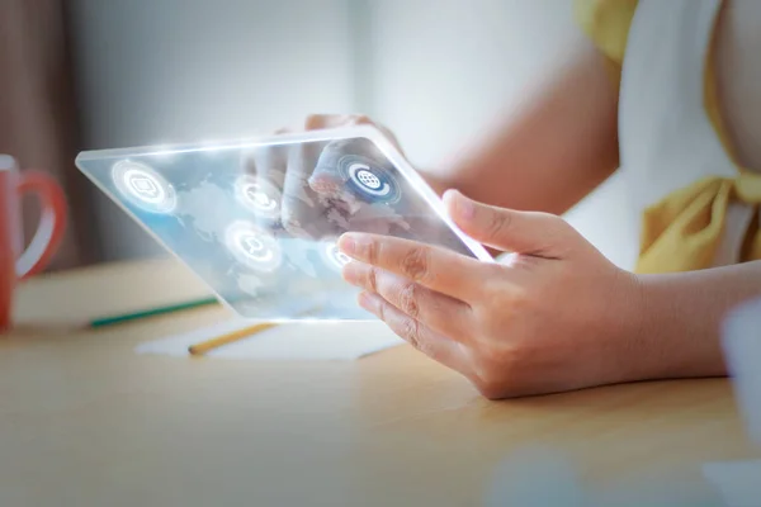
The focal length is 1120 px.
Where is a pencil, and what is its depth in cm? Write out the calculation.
Position in the image: (150, 312)
Opposite edges: (89, 325), (216, 299)
Span in the image = sqrt((216 - 89)**2 + (325 - 299)**2) = 130 px
True span ~ 8.4 cm
Depth = focal length * true span / span in the image = 1120 * 8.4 / 130 = 72.4 cm
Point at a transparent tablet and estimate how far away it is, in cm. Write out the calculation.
Position in the image: (274, 213)
Opposite edges: (76, 164), (491, 259)
Span in the image = sqrt((491 - 76)**2 + (259 - 164)**2) = 426 px
True span ~ 23.5 cm
Depth = focal length * true span / span in the image = 1120 * 23.5 / 426 = 61.8 cm
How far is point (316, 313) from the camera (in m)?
0.680
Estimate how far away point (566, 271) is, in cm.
53.7
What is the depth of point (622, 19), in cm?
85.6
